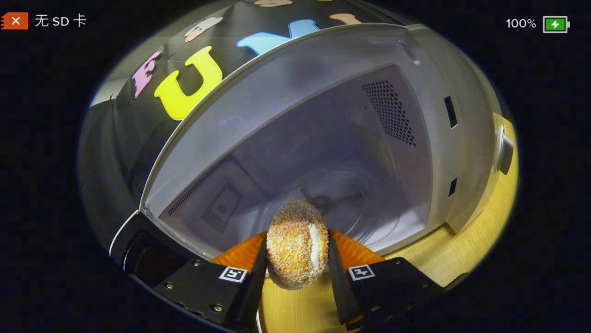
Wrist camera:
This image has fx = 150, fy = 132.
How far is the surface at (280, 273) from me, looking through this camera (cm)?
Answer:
8.8
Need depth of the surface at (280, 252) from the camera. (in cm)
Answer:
9.8
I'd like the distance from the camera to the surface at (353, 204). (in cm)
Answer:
21.6
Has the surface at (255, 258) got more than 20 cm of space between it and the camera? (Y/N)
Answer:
N.
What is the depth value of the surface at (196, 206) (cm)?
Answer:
19.4
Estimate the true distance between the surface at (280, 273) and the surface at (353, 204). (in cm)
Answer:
16.8
